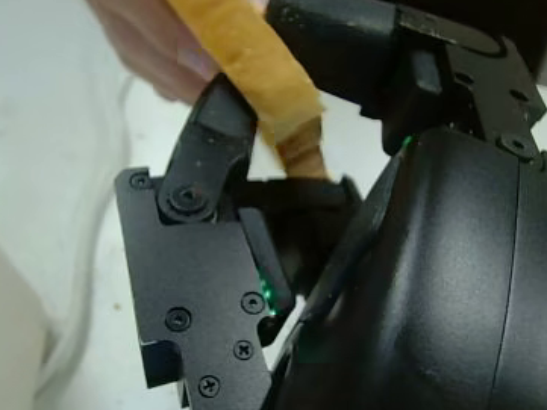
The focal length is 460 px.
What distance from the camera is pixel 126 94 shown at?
399mm

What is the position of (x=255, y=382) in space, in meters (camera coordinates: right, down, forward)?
(-0.003, 0.027, 0.067)

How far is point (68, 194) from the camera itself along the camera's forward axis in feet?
1.05

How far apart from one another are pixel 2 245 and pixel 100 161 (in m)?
0.09

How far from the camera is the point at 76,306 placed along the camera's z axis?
252 mm

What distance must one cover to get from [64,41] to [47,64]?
0.126ft

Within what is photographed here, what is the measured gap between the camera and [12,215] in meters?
0.31

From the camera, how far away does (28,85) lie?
40.2 centimetres

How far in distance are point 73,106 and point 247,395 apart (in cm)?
37.2

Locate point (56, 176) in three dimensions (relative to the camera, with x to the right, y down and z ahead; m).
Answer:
(-0.154, -0.020, 0.331)

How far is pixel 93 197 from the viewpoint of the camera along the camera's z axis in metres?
0.32

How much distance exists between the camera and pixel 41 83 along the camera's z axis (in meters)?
0.40

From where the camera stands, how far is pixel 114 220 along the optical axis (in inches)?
11.99

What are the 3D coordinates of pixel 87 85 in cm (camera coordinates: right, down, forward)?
(-16.0, -10.2, 40.5)

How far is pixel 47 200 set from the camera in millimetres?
315
